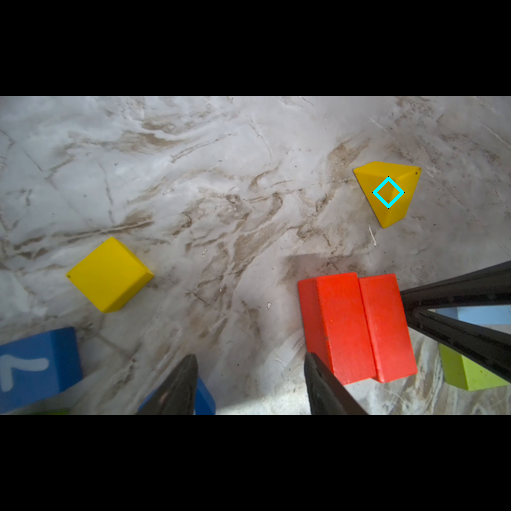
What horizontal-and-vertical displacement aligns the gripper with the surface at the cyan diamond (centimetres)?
11.2 centimetres to the right and 7.1 centimetres up should do it.
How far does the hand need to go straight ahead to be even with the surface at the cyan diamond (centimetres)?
Roughly 9.2 centimetres ahead of the tips.
